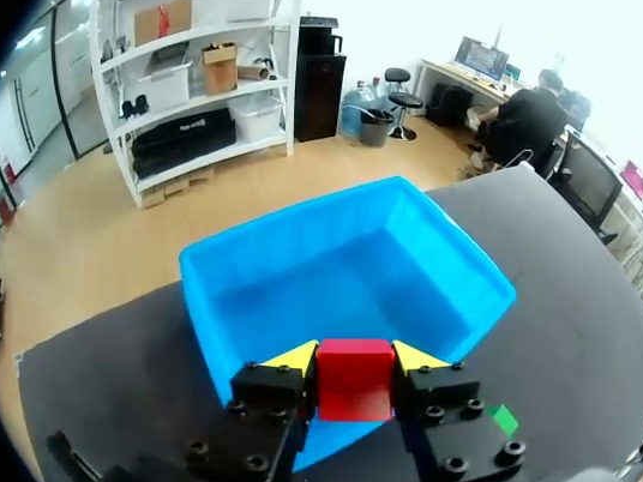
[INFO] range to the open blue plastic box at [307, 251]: 25 cm.
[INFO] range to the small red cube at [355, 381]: 9 cm.
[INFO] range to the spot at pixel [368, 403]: 9 cm.
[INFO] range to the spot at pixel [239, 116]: 140 cm.
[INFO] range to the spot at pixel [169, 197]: 138 cm.
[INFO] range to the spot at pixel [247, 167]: 158 cm.
